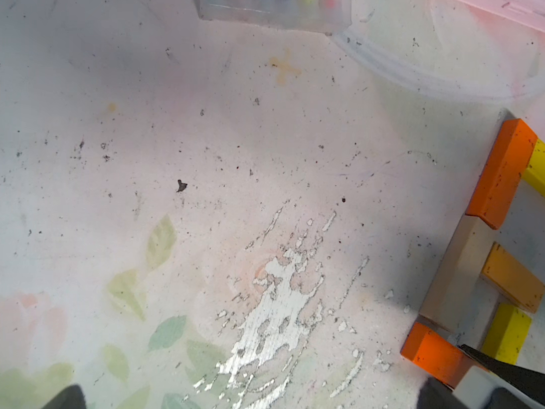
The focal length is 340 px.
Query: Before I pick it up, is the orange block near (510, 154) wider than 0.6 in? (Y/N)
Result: Y
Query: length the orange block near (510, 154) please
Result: Around 3.5 in
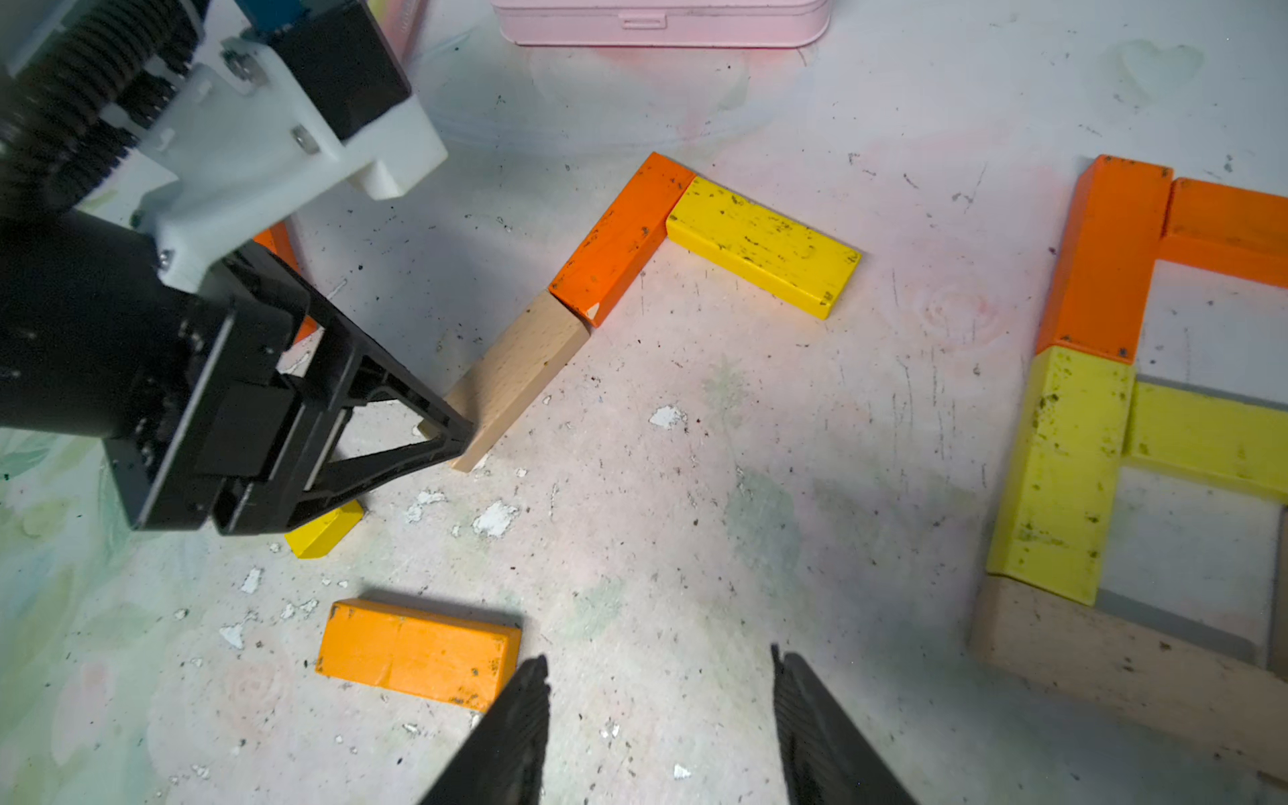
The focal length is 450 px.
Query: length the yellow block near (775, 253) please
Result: Around 3.5 in
